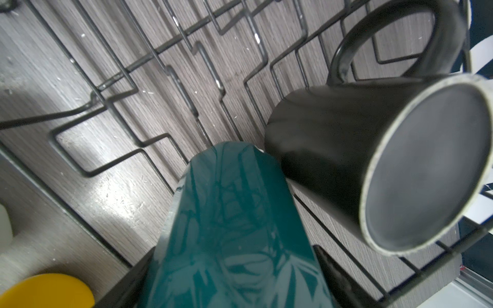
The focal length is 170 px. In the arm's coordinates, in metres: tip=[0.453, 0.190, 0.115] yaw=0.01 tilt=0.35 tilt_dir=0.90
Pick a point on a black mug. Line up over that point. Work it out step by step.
Black mug: at (382, 146)
Going straight down, the gripper lands at: (219, 187)
Offset right in the picture ≈ 0.051 m
Offset up in the picture ≈ 0.057 m
Picture right, in the arm's axes = (cos(yaw), sin(yaw)) = (cos(0.01), sin(0.01)) = (1.000, 0.010)
Picture up, in the arm's axes = (-sin(yaw), cos(yaw)) = (-0.010, 1.000)
Move = offset right × picture right + offset up × picture up = 0.051 × (1.000, 0.010) + 0.057 × (-0.010, 1.000) = (0.050, 0.058) m
Goal = tip + move = (0.453, 0.190) + (0.050, 0.058) = (0.503, 0.248) m
Distance to move = √(0.050² + 0.058²) = 0.077 m
Lined up before moving (within 0.02 m)? 0.077 ≥ 0.02, so no
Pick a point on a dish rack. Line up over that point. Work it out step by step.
Dish rack: at (161, 48)
Going straight down, the gripper lands at: (219, 187)
Offset right in the picture ≈ -0.046 m
Offset up in the picture ≈ 0.119 m
Picture right, in the arm's axes = (cos(yaw), sin(yaw)) = (cos(0.01), sin(0.01)) = (1.000, 0.010)
Picture up, in the arm's axes = (-sin(yaw), cos(yaw)) = (-0.010, 1.000)
Move = offset right × picture right + offset up × picture up = -0.046 × (1.000, 0.010) + 0.119 × (-0.010, 1.000) = (-0.047, 0.119) m
Goal = tip + move = (0.453, 0.190) + (-0.047, 0.119) = (0.406, 0.309) m
Distance to move = √((-0.047)² + 0.119²) = 0.128 m
Lined up before moving (within 0.02 m)? 0.128 ≥ 0.02, so no
